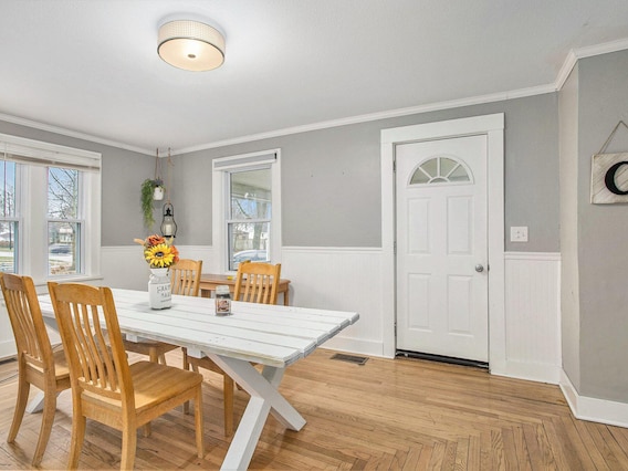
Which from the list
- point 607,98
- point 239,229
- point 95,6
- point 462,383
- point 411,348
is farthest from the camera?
point 239,229

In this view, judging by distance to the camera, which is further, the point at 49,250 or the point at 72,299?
the point at 49,250

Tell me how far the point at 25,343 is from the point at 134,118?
7.72 ft

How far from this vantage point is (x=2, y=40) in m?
2.01

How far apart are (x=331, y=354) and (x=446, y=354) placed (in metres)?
1.07

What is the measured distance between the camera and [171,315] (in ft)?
6.54

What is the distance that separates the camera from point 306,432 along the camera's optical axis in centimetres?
209

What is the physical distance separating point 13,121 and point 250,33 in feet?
9.33

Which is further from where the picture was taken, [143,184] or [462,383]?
[143,184]

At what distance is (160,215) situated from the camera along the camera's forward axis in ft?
15.8

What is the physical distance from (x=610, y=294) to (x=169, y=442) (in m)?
2.82

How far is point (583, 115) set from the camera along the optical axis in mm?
2347

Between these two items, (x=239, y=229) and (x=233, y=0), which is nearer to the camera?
(x=233, y=0)

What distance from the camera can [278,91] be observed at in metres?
2.88

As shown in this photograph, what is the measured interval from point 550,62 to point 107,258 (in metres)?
4.71

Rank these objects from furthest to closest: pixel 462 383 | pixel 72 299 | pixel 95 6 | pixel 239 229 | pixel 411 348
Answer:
pixel 239 229, pixel 411 348, pixel 462 383, pixel 95 6, pixel 72 299

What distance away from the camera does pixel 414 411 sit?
2369mm

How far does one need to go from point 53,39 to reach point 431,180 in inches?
119

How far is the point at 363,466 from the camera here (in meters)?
1.80

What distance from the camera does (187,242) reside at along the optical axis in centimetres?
469

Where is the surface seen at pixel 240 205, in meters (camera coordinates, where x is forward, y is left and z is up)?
(4.39, 0.93, 0.39)

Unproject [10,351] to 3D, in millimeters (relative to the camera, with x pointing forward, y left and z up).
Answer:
(3263, 2940, -1118)

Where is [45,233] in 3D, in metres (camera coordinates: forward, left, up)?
(3.58, 2.84, 0.02)
